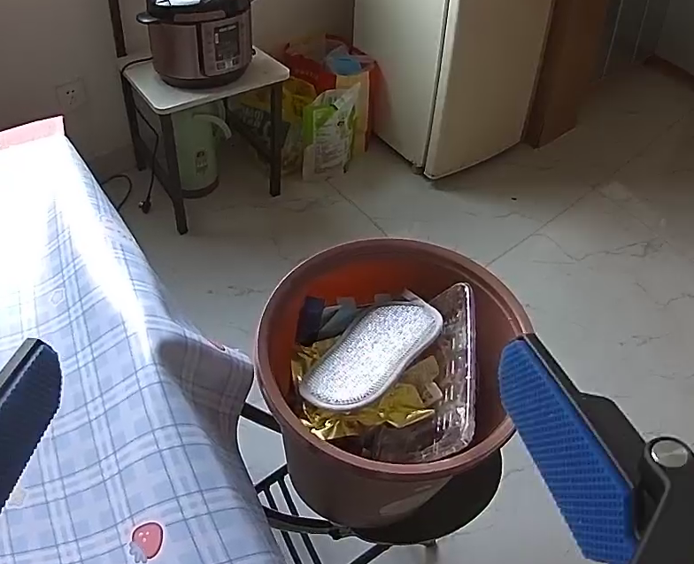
What depth does the camera see point (36,137) at?
=> Approx. 61.6 centimeters
Estimate how far from the lens point (181,75) is.
=> Approx. 124.8 centimeters
Give the 3D distance separating point (662,333) and point (36,137).
=> Approx. 158.5 centimeters
Is distance camera to point (472,256) smaller than 260 centimeters? Answer yes or no.
=> Yes
closer to camera: point (391,378) or point (218,11)?
=> Point (391,378)
